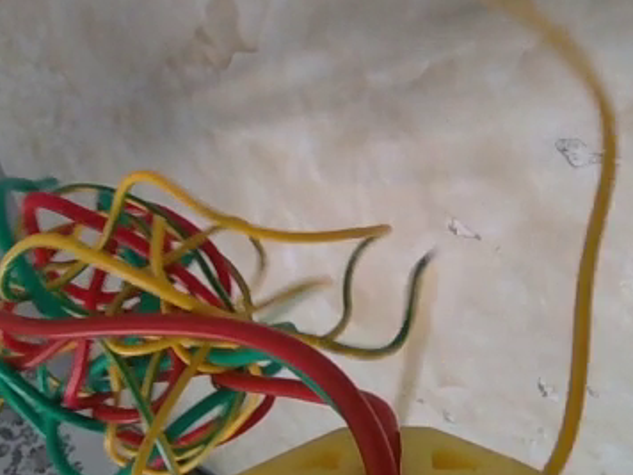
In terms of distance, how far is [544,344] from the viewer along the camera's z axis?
7.71 inches

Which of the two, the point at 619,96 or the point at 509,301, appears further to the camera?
the point at 509,301

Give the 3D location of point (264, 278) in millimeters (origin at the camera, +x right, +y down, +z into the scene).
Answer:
(-23, 19, 329)

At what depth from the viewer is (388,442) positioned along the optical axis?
0.081 metres

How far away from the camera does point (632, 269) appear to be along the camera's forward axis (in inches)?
6.35

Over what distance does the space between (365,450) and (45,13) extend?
16.50 inches

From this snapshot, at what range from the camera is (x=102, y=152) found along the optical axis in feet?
1.456

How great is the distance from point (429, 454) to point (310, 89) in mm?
174

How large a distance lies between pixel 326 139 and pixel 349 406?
169 mm

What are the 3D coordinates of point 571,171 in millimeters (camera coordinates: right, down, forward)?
(62, -16, 164)

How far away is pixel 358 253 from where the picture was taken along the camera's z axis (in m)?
0.256

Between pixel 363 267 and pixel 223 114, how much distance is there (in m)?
0.094

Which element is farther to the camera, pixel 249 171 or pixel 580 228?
pixel 249 171

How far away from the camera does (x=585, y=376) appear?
0.616ft

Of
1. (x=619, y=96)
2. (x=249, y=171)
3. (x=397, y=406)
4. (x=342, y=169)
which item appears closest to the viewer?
(x=619, y=96)

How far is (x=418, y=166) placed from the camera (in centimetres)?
20.9

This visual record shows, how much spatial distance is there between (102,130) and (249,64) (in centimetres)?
19.3

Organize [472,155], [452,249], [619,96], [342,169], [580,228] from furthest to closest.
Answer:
1. [342,169]
2. [452,249]
3. [472,155]
4. [580,228]
5. [619,96]

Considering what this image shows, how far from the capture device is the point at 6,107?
0.600 metres

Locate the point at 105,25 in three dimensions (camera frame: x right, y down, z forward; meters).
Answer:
(-0.106, -0.108, 0.361)

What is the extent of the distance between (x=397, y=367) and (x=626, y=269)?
0.119m

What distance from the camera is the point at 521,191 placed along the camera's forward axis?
17.9 cm
